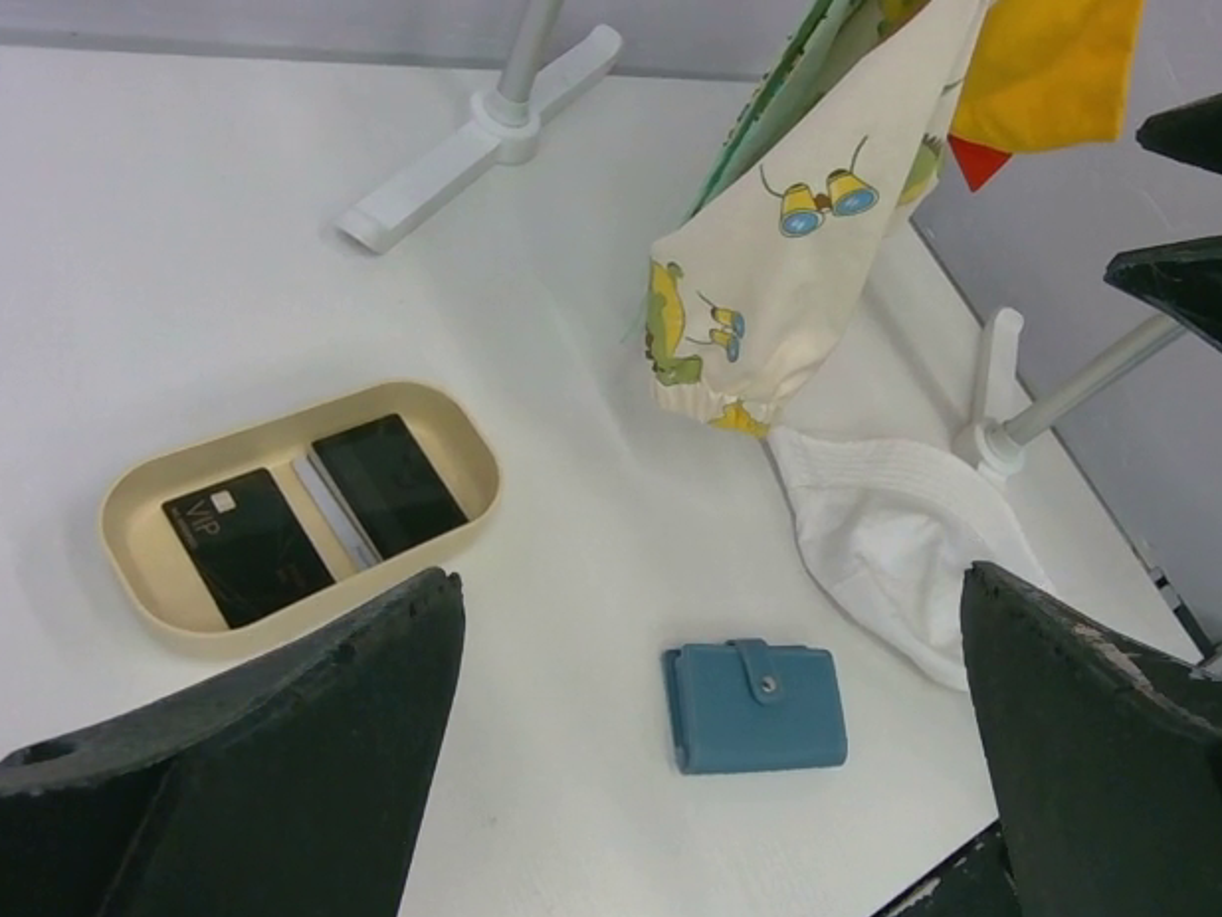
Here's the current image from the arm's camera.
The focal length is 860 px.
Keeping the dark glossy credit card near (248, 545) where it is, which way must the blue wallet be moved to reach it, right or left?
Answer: left
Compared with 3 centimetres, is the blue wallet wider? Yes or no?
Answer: yes
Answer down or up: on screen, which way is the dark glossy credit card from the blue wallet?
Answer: up
